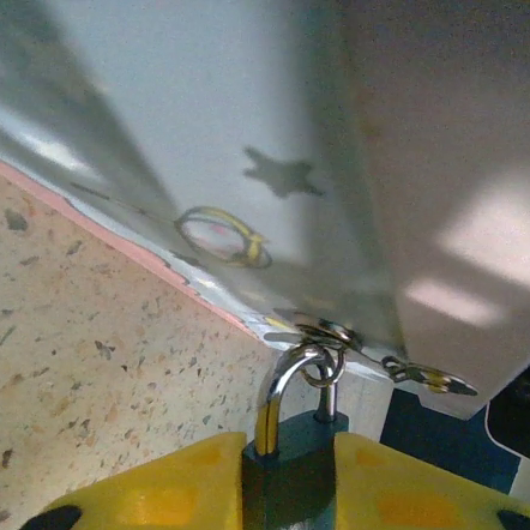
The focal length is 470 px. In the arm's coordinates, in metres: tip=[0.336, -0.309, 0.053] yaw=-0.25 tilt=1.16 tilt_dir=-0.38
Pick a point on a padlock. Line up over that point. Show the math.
Padlock: pixel (295, 510)
Going straight down, the gripper lands at: (124, 394)
Gap right in the image: about -0.007 m, after correcting for the viewing angle (in raw pixels, the point is right of the landing spot)
Gap up in the image: about -0.004 m
Image right, in the arm's axes = (cos(yaw), sin(yaw)) = (cos(-0.25), sin(-0.25)) = (0.969, -0.247)
Image up, in the arm's axes = (-sin(yaw), cos(yaw)) = (0.247, 0.969)
Move = gap right * image right + gap up * image up = -0.007 * (0.969, -0.247) + (-0.004) * (0.247, 0.969) = (-0.008, -0.002) m
Goal = tip + move = (0.336, -0.309) + (-0.008, -0.002) = (0.328, -0.311) m
Length of the move = sqrt((-0.008)^2 + (-0.002)^2) = 0.008 m
Lined up to begin with (within 0.02 m)? 0.008 < 0.02, so yes
